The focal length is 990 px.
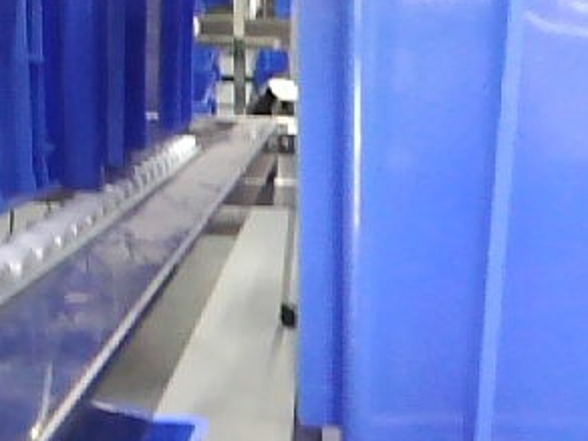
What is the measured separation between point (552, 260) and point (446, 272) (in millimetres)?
22

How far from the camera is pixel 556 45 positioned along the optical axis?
19.7 centimetres

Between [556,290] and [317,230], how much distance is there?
0.180ft

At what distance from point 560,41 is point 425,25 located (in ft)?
0.09

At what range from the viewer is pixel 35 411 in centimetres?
23.5

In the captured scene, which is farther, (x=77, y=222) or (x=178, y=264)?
(x=77, y=222)

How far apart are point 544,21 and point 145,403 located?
0.19 m

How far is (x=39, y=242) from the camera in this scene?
524 mm

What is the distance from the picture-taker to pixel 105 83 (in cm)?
69.0

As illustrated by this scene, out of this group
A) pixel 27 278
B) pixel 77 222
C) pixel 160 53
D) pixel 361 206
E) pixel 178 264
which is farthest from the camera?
pixel 160 53

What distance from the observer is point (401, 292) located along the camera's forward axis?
0.21 meters

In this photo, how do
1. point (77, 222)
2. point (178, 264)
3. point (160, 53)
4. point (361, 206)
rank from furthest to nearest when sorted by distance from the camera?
point (160, 53) > point (77, 222) > point (178, 264) > point (361, 206)

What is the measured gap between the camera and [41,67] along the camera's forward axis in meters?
0.60

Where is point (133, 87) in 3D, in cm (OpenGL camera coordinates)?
(-12.3, 10.2, -77.1)

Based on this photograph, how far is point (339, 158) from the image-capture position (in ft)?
0.71

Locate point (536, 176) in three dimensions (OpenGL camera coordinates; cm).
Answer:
(5.0, 0.9, -20.2)

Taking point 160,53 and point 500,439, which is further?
point 160,53

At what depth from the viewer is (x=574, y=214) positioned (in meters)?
0.20

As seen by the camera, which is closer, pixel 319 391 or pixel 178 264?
pixel 319 391

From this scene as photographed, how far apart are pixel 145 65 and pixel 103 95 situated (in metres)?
0.12

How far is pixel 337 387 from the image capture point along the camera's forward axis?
234mm

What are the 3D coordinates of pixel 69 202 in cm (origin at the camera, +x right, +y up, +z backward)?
(-14.1, 1.1, -63.0)
